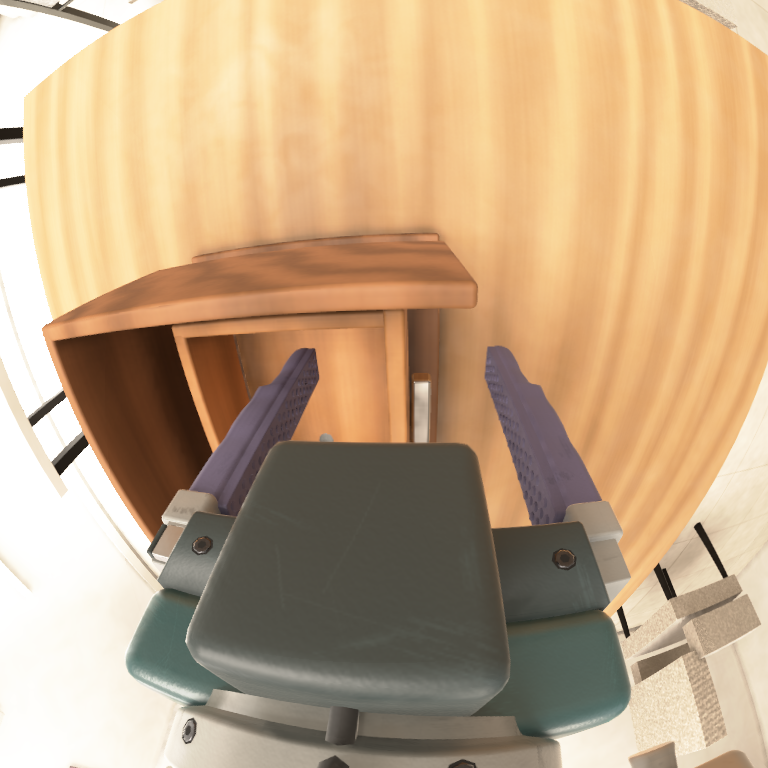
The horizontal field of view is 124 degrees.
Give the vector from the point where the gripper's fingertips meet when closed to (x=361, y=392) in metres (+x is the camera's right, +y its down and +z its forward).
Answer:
(-0.024, 0.016, 0.080)

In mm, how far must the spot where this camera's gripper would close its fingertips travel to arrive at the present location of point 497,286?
112

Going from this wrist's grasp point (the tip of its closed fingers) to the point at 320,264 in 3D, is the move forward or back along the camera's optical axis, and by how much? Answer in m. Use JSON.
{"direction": "back", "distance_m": 0.045}

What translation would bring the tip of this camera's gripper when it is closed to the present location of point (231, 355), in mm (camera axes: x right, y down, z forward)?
(-106, -8, 46)

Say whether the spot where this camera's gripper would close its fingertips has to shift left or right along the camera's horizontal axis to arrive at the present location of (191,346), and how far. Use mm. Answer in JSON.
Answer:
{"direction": "left", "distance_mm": 110}

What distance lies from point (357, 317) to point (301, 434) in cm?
14.7

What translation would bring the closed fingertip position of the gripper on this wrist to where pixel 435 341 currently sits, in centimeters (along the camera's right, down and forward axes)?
(2.8, -2.0, 7.8)

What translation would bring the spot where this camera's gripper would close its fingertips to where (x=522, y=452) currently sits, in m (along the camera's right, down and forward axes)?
(0.035, 0.032, -0.064)

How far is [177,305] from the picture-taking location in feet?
0.318

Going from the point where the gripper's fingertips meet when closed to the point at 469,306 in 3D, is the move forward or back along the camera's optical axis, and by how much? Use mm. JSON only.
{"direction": "back", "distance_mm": 76}

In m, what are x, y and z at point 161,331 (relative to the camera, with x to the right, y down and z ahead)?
(-0.139, -0.033, 0.190)

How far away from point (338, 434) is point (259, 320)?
5.24 inches

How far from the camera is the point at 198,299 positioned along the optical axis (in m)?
0.096

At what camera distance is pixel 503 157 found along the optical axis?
18.9 cm

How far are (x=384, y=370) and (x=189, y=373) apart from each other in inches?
4.89

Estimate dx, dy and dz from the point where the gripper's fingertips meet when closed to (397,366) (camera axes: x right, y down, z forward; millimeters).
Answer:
(-2, 3, -11)

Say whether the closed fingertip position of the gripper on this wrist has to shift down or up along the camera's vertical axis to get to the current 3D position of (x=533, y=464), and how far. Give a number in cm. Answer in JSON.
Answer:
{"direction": "down", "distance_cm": 3.3}

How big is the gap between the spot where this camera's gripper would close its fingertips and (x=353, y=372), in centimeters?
7.8

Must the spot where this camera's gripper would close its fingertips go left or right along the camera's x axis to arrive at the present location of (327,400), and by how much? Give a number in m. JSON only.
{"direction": "left", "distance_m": 0.049}

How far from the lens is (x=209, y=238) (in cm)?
22.8
